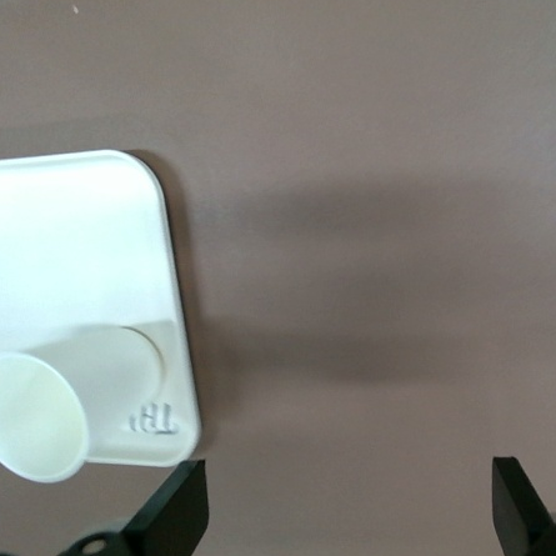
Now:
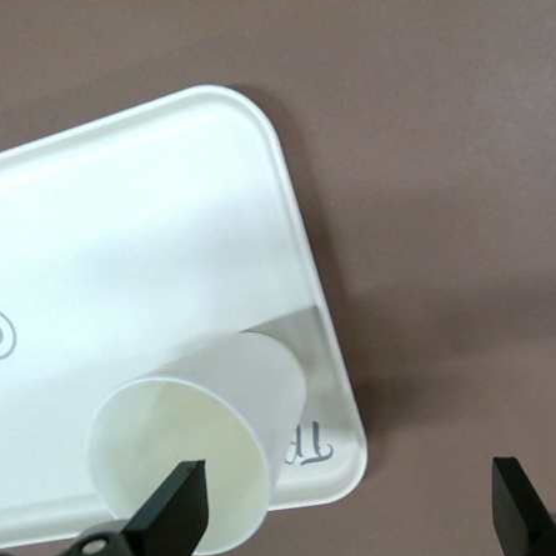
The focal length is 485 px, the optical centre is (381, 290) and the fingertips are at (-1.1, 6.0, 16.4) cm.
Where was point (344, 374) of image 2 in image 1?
[190, 374]
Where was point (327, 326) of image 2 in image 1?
[182, 338]
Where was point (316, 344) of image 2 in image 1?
[173, 348]
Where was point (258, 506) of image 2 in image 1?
[73, 456]
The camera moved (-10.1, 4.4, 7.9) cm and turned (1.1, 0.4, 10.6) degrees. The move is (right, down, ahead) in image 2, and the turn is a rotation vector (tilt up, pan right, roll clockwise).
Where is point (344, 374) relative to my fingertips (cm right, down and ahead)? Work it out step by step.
In image 1: (190, 374)
Lens distortion: small
Corrected for the turn = (190, 374) rotated by (-1.1, -0.4, -10.6) degrees = (205, 418)
Shift in x = 205 - 344 = -139 px
Pixels from centre = 205 - 381 = -176 px
Depth = (focal length · move right - pixels from centre · move ahead) / shift = (485 · (-10.1) - (-176) · 7.9) / (-139) = (-4898.5 - (-1390.4)) / (-139) = -3508.1 / (-139) = 25.2 cm
Right of the camera = (x - centre x) · depth / focal length = (344 - 381) · 25.2 / 485 = -1.9 cm
Down from the camera = (y - centre y) · depth / focal length = (374 - 290) · 25.2 / 485 = 4.4 cm
Offset = (right, down, depth) - fingertips = (-1.9, 4.4, 25.2) - (-1.1, 6.0, 16.4) = (-0.8, -1.6, 8.8) cm
Between the fingers? no
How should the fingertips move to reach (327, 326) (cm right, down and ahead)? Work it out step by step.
In image 1: (182, 338)
Lens distortion: small
Corrected for the turn = (182, 338) rotated by (-1.1, -0.4, -10.6) degrees = (191, 384)
Shift in x = 191 - 327 = -136 px
Pixels from centre = 191 - 381 = -190 px
Depth = (focal length · move right - pixels from centre · move ahead) / shift = (485 · (-10.1) - (-190) · 7.9) / (-136) = (-4898.5 - (-1501)) / (-136) = -3397.5 / (-136) = 25.0 cm
Right of the camera = (x - centre x) · depth / focal length = (327 - 381) · 25.0 / 485 = -2.8 cm
Down from the camera = (y - centre y) · depth / focal length = (326 - 290) · 25.0 / 485 = 1.9 cm
Offset = (right, down, depth) - fingertips = (-2.8, 1.9, 25.0) - (-1.1, 6.0, 16.4) = (-1.7, -4.1, 8.6) cm
Between the fingers? no
